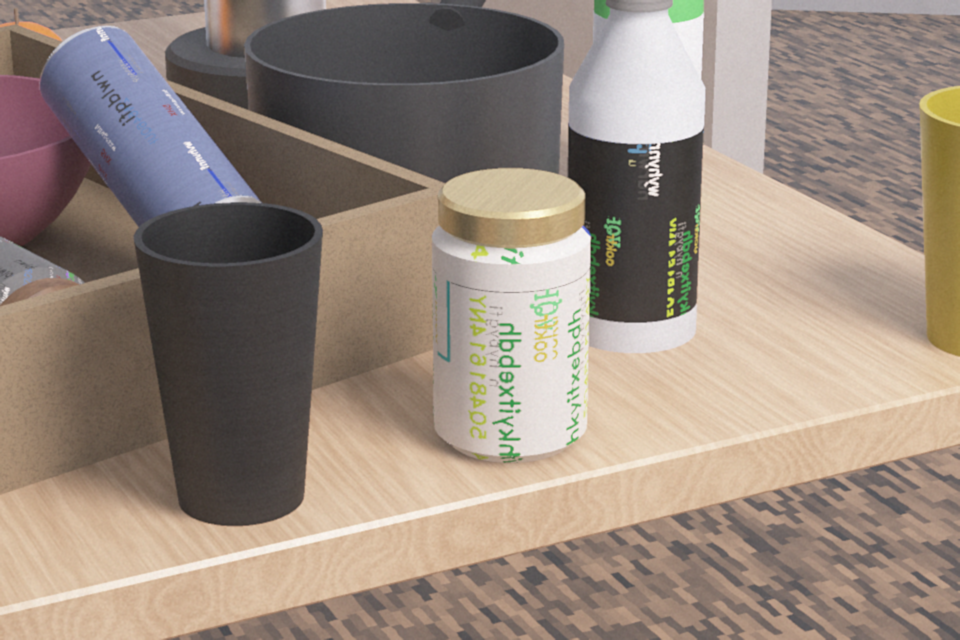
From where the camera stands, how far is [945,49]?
3.95 metres

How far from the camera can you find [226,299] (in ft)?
2.58

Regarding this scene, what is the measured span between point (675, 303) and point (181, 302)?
0.28m

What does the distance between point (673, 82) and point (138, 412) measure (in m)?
0.28

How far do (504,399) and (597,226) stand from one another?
0.450ft

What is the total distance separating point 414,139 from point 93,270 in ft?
0.57

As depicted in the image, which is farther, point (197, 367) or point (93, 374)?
point (93, 374)

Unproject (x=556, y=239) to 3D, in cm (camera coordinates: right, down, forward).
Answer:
(3.0, -3.2, 85.0)

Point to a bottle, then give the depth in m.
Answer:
[639, 178], 0.959 m

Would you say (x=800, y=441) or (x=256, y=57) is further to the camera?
(x=256, y=57)

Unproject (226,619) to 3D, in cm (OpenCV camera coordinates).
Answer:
(-9.7, 11.4, 81.9)

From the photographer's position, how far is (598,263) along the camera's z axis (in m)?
0.98

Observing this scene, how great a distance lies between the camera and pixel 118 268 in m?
1.09

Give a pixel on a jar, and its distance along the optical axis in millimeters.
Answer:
(510, 314), 853 millimeters

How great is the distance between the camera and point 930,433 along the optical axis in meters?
0.95

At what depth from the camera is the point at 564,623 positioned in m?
2.03

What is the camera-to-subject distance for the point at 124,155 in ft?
3.32

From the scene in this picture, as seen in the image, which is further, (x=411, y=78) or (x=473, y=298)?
(x=411, y=78)

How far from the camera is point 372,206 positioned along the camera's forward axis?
955 mm
